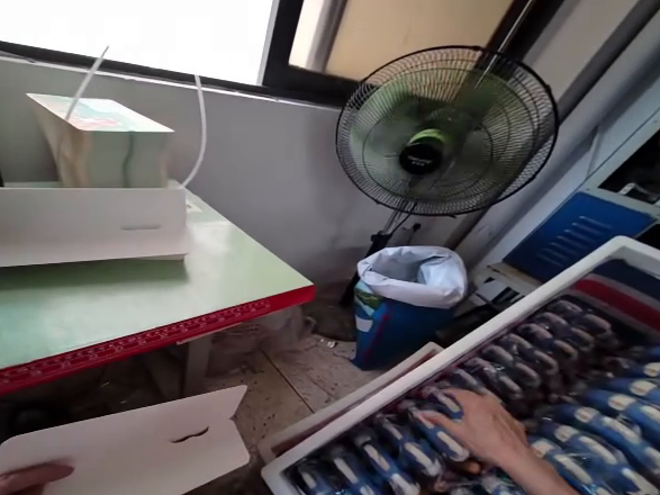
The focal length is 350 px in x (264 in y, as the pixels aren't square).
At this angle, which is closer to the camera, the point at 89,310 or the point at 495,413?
the point at 89,310

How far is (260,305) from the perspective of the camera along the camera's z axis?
0.486 m

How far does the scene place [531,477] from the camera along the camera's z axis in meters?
0.362

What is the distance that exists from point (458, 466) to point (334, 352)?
822 mm

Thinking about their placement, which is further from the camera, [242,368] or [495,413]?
[242,368]

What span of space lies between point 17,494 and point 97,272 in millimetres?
314

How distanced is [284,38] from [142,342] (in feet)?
3.037

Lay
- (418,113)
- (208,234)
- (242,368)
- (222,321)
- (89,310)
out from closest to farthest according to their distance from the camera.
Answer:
(89,310)
(222,321)
(208,234)
(418,113)
(242,368)

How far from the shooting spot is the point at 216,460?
364 millimetres

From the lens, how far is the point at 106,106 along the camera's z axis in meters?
0.614

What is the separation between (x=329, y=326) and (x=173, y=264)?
110.8 centimetres

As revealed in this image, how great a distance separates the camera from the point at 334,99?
42.48 inches

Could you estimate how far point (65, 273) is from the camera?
1.386ft

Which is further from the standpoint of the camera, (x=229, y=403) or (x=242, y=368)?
(x=242, y=368)

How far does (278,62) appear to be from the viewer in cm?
91.1

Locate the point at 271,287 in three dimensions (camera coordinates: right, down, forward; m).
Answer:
(-0.086, 0.079, 0.498)

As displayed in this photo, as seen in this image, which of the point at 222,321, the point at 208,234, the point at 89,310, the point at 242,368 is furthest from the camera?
the point at 242,368

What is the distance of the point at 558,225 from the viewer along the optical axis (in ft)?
3.936

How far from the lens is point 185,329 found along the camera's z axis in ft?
1.355

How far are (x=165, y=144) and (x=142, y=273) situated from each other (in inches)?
11.03

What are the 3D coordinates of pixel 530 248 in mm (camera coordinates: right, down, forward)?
(657, 16, 1249)

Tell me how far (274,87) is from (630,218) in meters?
1.052

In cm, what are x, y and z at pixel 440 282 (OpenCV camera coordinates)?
(37.9, 17.1, 126.7)
